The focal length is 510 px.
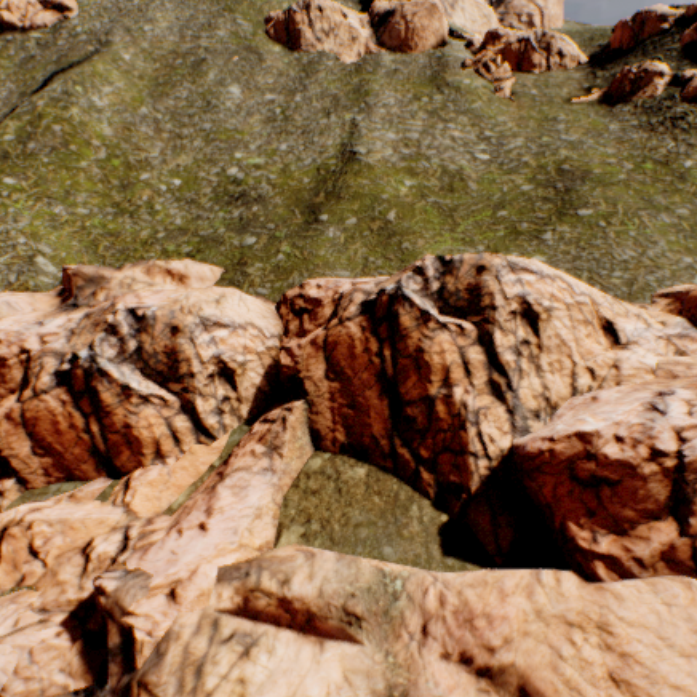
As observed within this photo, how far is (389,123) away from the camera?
187ft

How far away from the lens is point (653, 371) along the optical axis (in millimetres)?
24031

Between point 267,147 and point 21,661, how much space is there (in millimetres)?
50487

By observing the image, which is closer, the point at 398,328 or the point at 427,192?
the point at 398,328

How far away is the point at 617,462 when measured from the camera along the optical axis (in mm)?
17942

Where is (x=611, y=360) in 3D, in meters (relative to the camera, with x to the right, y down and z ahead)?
(12.89, 0.66, 24.60)

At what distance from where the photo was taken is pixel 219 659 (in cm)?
1607

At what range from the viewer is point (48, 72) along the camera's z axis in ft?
225

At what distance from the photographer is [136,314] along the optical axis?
28.0m

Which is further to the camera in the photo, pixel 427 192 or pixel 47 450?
pixel 427 192

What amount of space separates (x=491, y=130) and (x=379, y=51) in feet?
83.2

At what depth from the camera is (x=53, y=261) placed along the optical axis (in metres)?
43.3

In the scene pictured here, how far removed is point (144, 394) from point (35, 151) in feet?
132

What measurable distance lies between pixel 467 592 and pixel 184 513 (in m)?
13.0

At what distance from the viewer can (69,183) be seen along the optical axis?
51722 mm

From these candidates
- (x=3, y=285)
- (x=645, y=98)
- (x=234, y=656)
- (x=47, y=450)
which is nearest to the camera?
(x=234, y=656)

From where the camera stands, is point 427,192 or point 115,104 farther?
point 115,104

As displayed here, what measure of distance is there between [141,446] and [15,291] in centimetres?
2233

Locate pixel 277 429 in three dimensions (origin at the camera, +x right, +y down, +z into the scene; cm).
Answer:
(-349, 411, 2533)

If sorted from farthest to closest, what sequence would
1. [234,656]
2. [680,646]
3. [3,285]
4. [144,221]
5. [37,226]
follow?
1. [144,221]
2. [37,226]
3. [3,285]
4. [234,656]
5. [680,646]

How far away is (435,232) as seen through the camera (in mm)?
41345

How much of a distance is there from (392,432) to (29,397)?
1864 centimetres

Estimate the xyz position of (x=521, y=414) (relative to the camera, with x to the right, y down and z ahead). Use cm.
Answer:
(794, 309, 2285)
